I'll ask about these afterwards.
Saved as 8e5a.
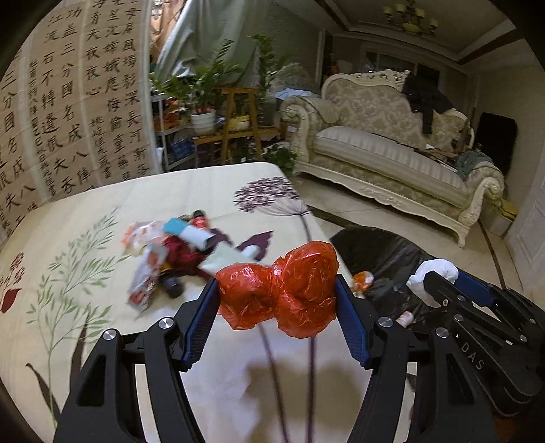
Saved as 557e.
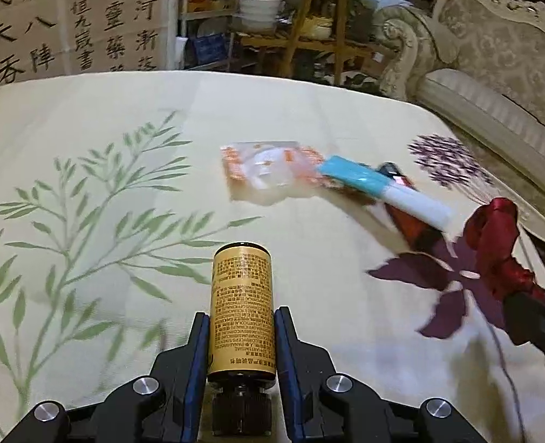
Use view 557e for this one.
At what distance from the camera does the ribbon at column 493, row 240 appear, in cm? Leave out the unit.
12.3
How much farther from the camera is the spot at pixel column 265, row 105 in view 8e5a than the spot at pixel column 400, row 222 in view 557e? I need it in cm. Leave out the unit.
93.0
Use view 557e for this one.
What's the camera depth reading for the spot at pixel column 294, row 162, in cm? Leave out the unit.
21.7
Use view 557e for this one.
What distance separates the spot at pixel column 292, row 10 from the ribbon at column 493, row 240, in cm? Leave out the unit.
123.6
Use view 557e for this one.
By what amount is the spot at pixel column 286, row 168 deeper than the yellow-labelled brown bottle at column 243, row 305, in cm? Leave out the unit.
10.4
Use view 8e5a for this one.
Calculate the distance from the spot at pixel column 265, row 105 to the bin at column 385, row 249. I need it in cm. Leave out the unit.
113.6
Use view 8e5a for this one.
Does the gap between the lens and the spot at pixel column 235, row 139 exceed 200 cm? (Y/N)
N.
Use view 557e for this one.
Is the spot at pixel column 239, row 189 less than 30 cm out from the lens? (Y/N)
Y.
